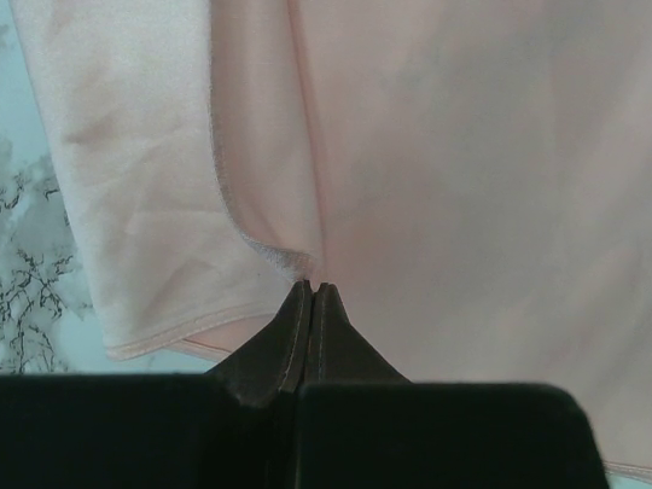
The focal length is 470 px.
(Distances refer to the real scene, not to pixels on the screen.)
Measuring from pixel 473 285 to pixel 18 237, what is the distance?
20.9 centimetres

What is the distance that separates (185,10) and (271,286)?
0.105 m

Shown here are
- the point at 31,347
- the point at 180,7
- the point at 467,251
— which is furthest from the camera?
the point at 31,347

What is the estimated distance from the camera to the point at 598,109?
154mm

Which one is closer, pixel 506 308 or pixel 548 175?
pixel 548 175

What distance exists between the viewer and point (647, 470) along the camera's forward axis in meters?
0.208

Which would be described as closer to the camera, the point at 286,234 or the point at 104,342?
the point at 286,234

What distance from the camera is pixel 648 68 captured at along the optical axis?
146 millimetres

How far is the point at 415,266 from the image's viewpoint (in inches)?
7.50

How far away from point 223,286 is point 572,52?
0.154 m

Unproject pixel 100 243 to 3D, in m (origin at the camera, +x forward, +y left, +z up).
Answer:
(0.198, 0.094, 0.001)

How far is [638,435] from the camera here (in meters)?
0.201

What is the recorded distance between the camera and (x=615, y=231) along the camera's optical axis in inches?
6.65

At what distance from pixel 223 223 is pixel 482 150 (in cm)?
10.0

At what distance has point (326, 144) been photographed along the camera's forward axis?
0.177 metres

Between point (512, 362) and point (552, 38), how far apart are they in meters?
0.128

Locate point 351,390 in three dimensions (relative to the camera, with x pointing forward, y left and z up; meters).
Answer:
(0.033, -0.002, -0.010)

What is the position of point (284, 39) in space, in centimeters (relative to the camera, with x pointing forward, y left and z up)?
(15.9, 1.4, 7.0)

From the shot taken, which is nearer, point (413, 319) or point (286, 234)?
point (286, 234)

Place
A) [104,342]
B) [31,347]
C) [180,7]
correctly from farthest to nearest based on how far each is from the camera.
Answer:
[31,347] > [104,342] > [180,7]

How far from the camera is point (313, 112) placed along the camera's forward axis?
174 millimetres

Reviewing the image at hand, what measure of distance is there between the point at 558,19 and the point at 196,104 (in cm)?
12.4

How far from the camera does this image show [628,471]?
0.689 ft
